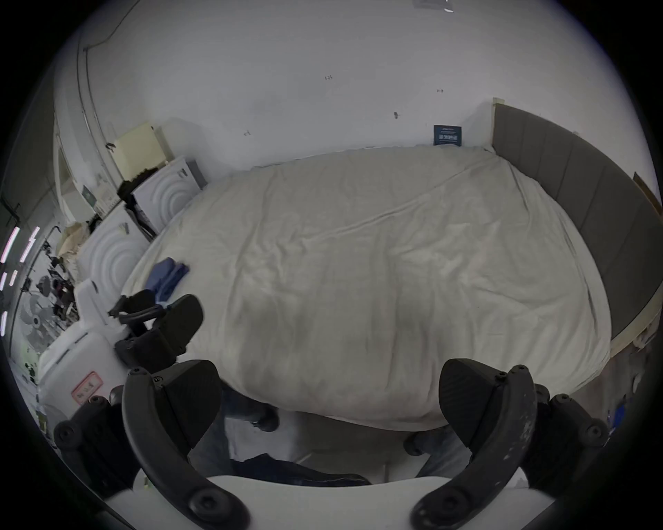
depth at the spot at pixel 462,318: 29 centimeters
farther one between the spot at pixel 194,322 and the spot at pixel 451,146: the spot at pixel 451,146
more distant of the spot at pixel 414,198 / the spot at pixel 481,345: the spot at pixel 414,198
the spot at pixel 414,198 to the spot at pixel 481,345 straight line: 43 centimeters
the spot at pixel 279,123 z distance from camera: 100 centimeters
the spot at pixel 290,116 range from camera: 96 centimeters
